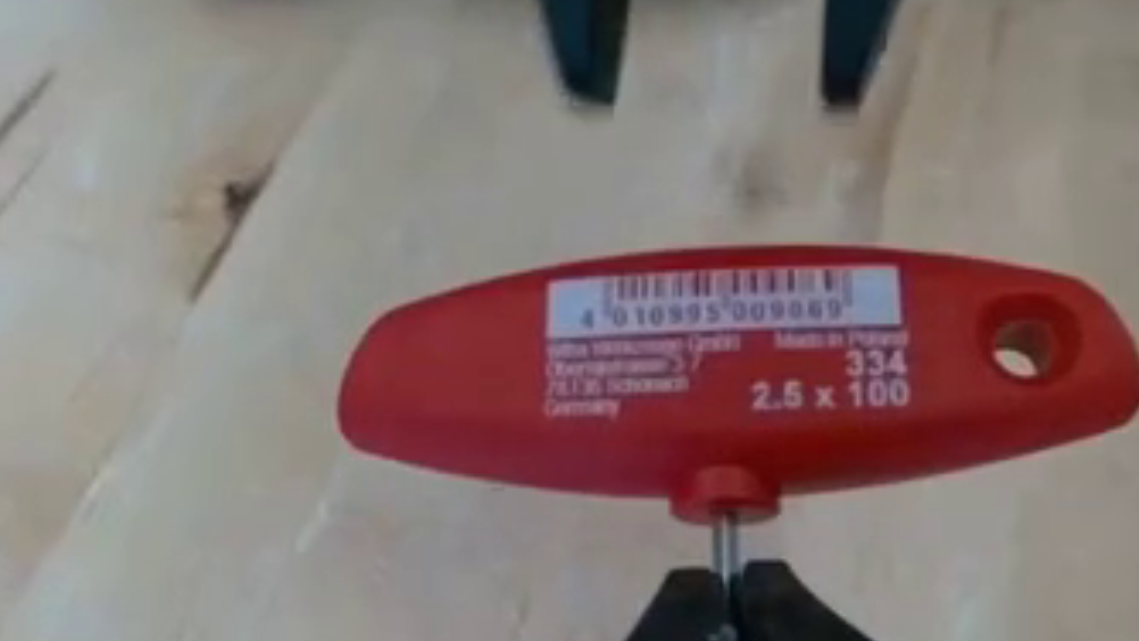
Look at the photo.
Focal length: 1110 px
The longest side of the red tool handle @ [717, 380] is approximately 0.076 m.
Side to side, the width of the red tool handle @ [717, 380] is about 0.025 m.
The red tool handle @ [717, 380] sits 0.102 m from the camera.
